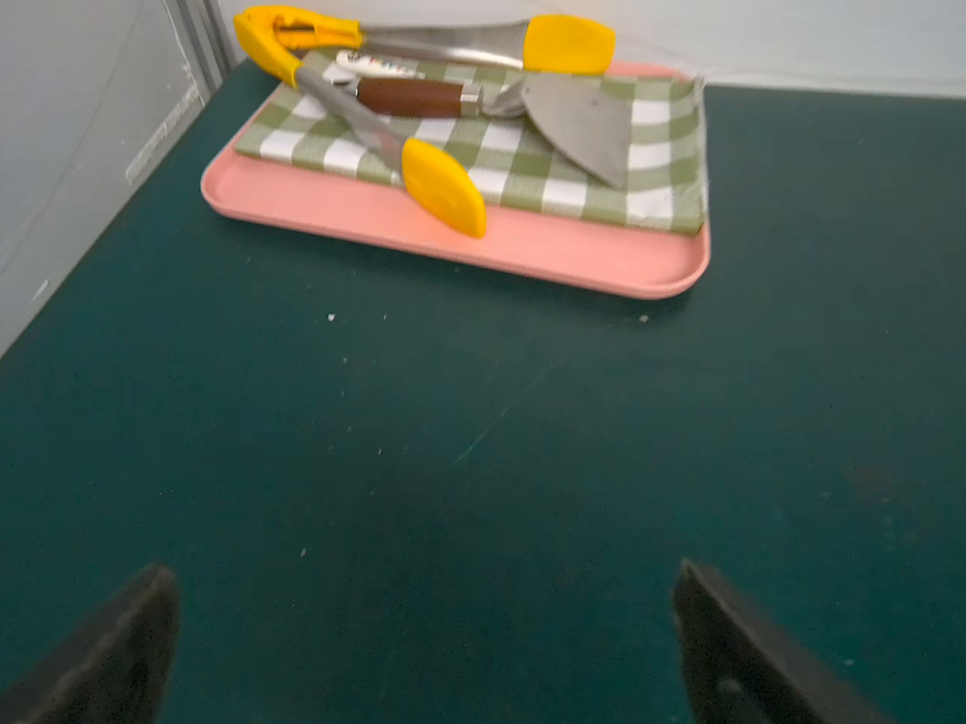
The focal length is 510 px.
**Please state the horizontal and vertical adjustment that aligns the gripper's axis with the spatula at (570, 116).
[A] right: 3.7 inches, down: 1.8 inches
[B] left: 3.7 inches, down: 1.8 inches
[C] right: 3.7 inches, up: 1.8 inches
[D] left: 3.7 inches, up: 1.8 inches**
[C]

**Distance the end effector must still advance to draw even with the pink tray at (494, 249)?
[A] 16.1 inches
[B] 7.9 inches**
[B]

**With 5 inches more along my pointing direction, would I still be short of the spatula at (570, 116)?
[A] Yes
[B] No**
[A]

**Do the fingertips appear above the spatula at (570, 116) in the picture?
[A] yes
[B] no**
[B]

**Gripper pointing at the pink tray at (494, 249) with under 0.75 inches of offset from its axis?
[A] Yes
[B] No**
[B]

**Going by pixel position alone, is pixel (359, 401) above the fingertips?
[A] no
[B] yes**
[B]

